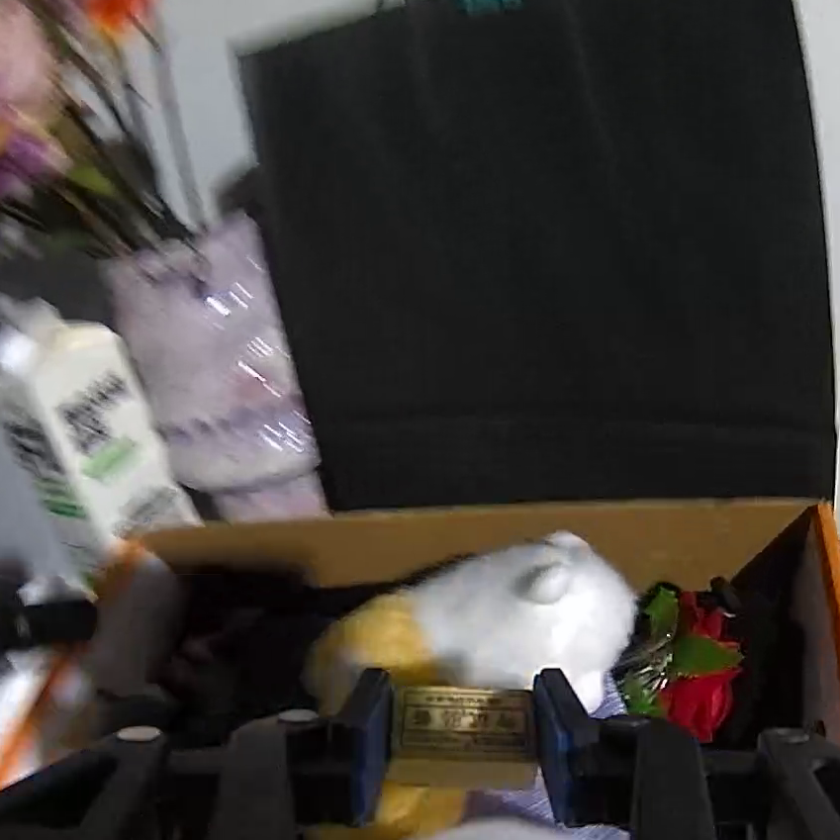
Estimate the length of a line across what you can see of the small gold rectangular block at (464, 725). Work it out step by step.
Actual span ≈ 1.9 cm
Edge pixels: (461, 786), (466, 688)
Span in the image = √((466 - 461)² + (786 - 688)²) = 98 px
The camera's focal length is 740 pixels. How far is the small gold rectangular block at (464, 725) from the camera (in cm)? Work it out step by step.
Distance = focal length × actual span / span in the image = 740 × 1.9 / 98 = 14.3 cm
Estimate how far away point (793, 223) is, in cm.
23.0
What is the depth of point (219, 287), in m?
0.359
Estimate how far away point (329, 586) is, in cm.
33.5
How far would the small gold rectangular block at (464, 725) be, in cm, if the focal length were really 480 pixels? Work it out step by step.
Distance = focal length × actual span / span in the image = 480 × 1.9 / 98 = 9.3 cm
